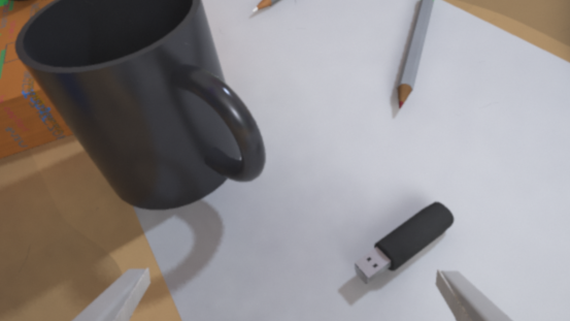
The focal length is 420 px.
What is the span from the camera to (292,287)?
170 millimetres

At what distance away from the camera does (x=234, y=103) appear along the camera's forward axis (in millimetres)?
148

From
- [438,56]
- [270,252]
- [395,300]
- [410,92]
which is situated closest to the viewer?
[395,300]

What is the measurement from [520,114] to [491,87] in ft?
0.079

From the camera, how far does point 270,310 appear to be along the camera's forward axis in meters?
0.165

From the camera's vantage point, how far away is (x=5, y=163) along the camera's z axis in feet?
0.797

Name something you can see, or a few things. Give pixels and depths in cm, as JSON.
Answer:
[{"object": "pencil", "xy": [415, 46], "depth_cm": 25.2}, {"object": "plug", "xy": [405, 242], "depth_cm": 16.4}, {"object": "mug", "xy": [143, 89], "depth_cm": 15.4}]

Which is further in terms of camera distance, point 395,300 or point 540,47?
point 540,47

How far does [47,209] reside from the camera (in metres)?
0.215

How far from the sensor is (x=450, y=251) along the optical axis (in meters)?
0.172

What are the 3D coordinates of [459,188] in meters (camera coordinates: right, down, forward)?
(0.080, 0.013, 0.192)

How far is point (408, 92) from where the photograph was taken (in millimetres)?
230

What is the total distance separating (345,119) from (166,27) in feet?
0.345

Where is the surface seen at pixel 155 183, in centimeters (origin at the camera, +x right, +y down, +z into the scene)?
(-5.9, 1.0, 19.0)

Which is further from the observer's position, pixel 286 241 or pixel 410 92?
pixel 410 92

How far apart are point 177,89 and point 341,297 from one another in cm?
10.4

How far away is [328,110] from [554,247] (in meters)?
0.126

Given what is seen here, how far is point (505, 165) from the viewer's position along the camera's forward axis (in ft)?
0.646
